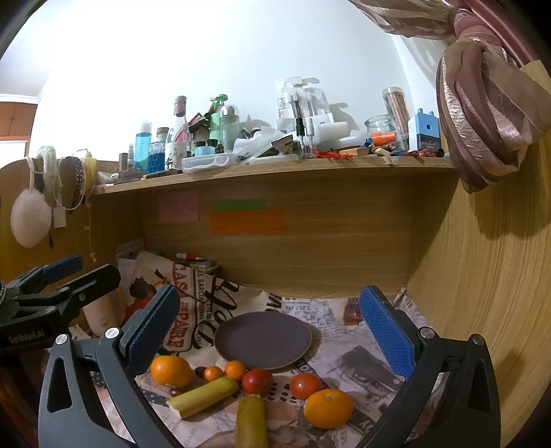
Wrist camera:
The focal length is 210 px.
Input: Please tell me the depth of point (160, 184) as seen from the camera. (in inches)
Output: The camera is 13 in from point (160, 184).
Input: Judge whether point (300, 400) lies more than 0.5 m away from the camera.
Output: Nope
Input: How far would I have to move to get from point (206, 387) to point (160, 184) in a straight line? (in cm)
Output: About 33 cm, straight-line.
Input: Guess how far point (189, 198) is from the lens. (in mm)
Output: It's about 552 mm away.
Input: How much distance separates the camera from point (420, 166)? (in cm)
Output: I'd say 23 cm.
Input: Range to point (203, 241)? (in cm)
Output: It's about 56 cm away.
